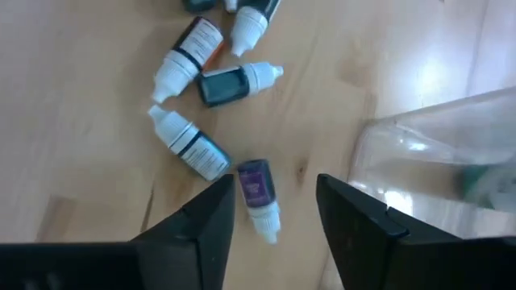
| Vertical direction from the tool axis to the dark-banded label near x=189, y=145 in wrist view | up |
| the white cap near x=265, y=220 depth along approach from the fingertips | 25mm |
| the dark-banded label near x=189, y=145 camera range | 129mm |
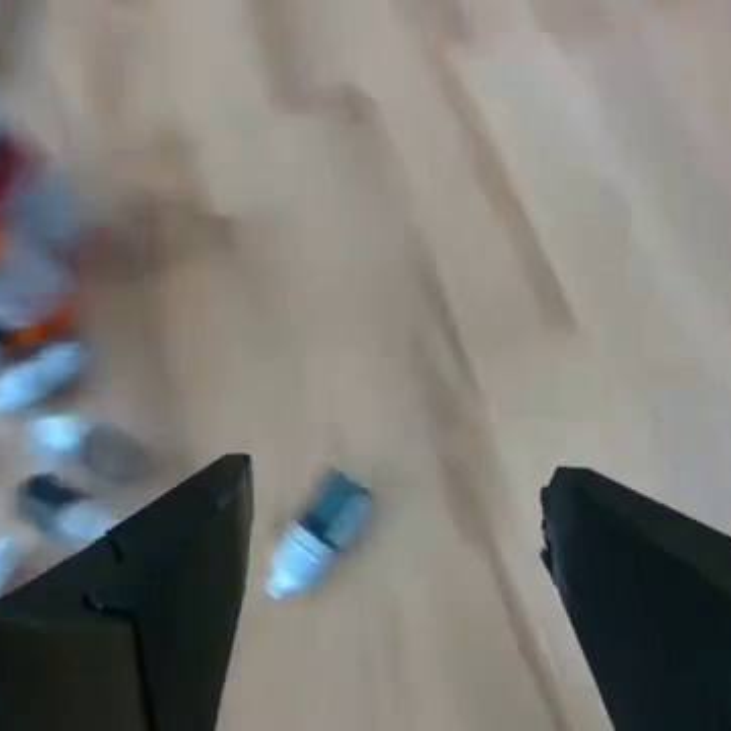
| Vertical direction from the tool axis to the stray dark bottle in wrist view | down |
| the stray dark bottle depth along approach from the fingertips | 103mm |
